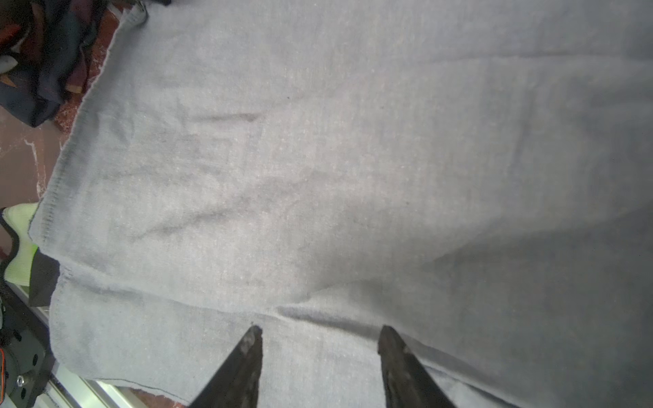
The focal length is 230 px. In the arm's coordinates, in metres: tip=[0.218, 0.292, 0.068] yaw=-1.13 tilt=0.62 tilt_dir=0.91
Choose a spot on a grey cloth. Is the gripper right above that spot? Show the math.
Grey cloth: at (327, 170)
Where the gripper would land: (342, 294)
Error right in the image ≈ -0.008 m
Error up in the image ≈ 0.076 m
Image right, in the arm's axes = (cos(yaw), sin(yaw)) = (cos(-1.13), sin(-1.13)) = (0.427, -0.904)
Image up, in the arm's axes = (-sin(yaw), cos(yaw)) = (0.904, 0.427)
Move = error right * image right + error up * image up = -0.008 * (0.427, -0.904) + 0.076 * (0.904, 0.427) = (0.065, 0.040) m
New position = tip + move = (0.218, 0.292) + (0.065, 0.040) = (0.283, 0.332) m
Length of the move = sqrt(0.065^2 + 0.040^2) = 0.076 m
Lined up (within 0.02 m)? 0.076 >= 0.02, so no
